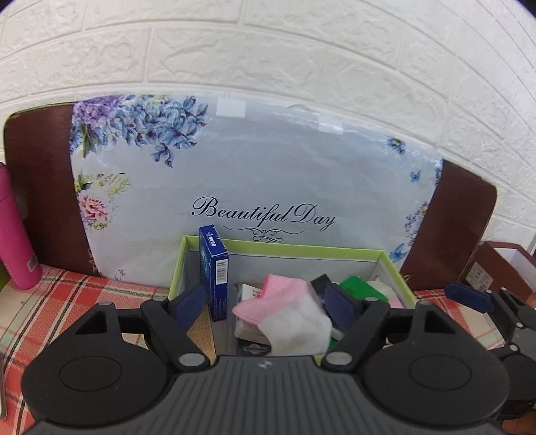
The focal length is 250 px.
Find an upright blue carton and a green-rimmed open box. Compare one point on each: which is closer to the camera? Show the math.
Upright blue carton: pixel (214, 270), depth: about 25.0 cm
Green-rimmed open box: pixel (284, 249), depth: about 31.6 cm
Compare the depths: 25.0 < 31.6
Closer to the camera: upright blue carton
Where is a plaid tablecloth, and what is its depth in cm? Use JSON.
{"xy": [67, 301], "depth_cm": 26.0}
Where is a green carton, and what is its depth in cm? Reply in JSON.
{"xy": [359, 287], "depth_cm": 27.6}
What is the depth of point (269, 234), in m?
0.31
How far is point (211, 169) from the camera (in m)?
0.26
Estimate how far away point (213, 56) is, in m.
0.22
